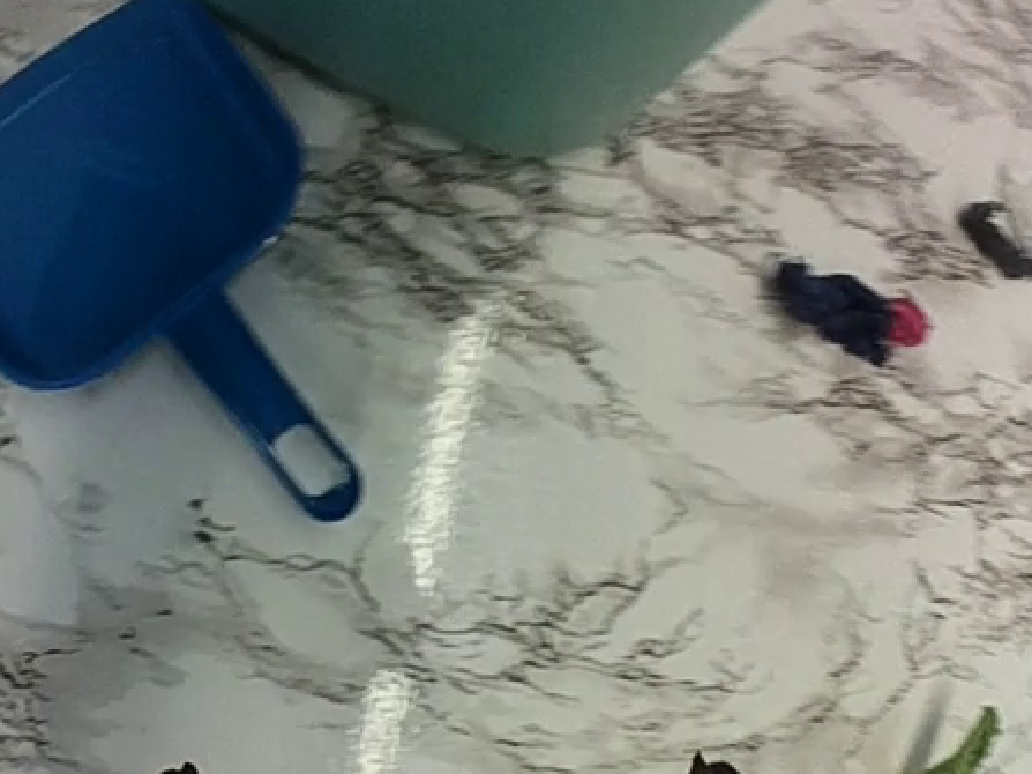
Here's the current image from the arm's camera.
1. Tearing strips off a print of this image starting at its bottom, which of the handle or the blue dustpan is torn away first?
the handle
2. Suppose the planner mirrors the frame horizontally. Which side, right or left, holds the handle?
right
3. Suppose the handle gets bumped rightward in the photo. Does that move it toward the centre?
yes
